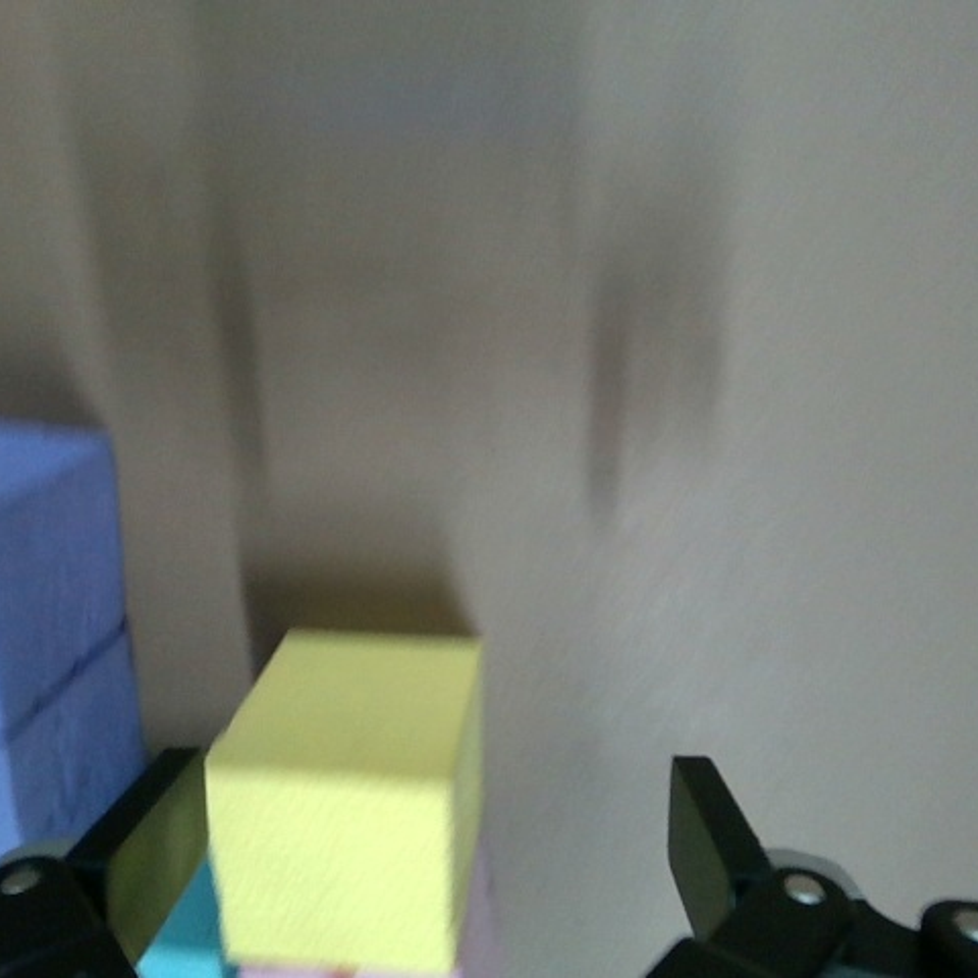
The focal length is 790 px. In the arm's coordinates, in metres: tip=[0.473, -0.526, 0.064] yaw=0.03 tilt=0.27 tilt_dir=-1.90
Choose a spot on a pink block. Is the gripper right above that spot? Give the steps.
Pink block: at (479, 948)
Going straight down, the gripper lands at: (451, 745)
Error right in the picture ≈ -0.002 m
Error up in the picture ≈ -0.129 m
Picture right, in the arm's axes = (cos(yaw), sin(yaw)) = (cos(0.03), sin(0.03)) = (1.000, 0.030)
Picture up, in the arm's axes = (-sin(yaw), cos(yaw)) = (-0.030, 1.000)
Move = error right · picture right + error up · picture up = -0.002 · (1.000, 0.030) + (-0.129) · (-0.030, 1.000) = (0.002, -0.129) m
Target = tip + move = (0.473, -0.526) + (0.002, -0.129) = (0.475, -0.655) m
Length of the move = √(0.002² + (-0.129)²) = 0.129 m
Lined up (within 0.02 m)? 0.129 ≥ 0.02, so no
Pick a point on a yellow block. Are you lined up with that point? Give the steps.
Yellow block: at (345, 773)
Going straight down, the gripper lands at: (451, 745)
Error right in the picture ≈ -0.022 m
Error up in the picture ≈ -0.001 m
Picture right, in the arm's axes = (cos(yaw), sin(yaw)) = (cos(0.03), sin(0.03)) = (1.000, 0.030)
Picture up, in the arm's axes = (-sin(yaw), cos(yaw)) = (-0.030, 1.000)
Move = error right · picture right + error up · picture up = -0.022 · (1.000, 0.030) + (-0.001) · (-0.030, 1.000) = (-0.022, -0.002) m
Target = tip + move = (0.473, -0.526) + (-0.022, -0.002) = (0.451, -0.528) m
Length of the move = √((-0.022)² + (-0.002)²) = 0.022 m
Lined up (within 0.02 m)? 0.022 ≥ 0.02, so no
